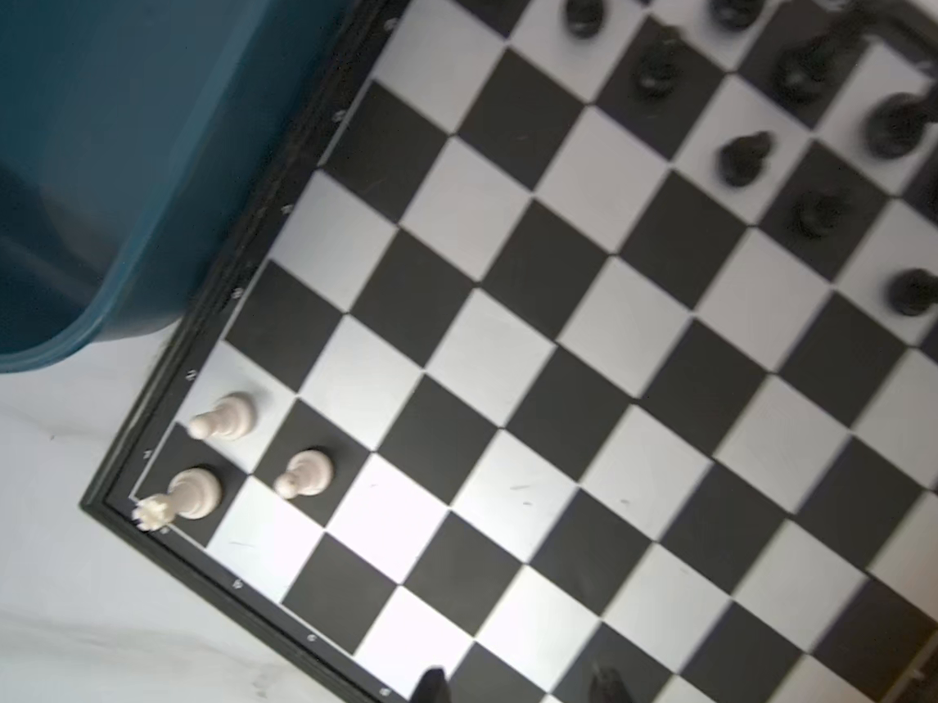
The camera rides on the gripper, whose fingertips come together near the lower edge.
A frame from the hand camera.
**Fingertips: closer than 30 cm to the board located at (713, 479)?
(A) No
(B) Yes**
(B)

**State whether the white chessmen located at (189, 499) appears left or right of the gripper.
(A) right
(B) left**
(B)

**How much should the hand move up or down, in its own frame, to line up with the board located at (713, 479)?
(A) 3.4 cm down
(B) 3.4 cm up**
(A)

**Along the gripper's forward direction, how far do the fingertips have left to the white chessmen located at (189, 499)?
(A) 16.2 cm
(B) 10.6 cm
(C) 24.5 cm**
(B)

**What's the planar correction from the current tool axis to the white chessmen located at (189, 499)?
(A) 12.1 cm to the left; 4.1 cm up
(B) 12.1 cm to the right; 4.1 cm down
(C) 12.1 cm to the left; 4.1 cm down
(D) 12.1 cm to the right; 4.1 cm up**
(C)

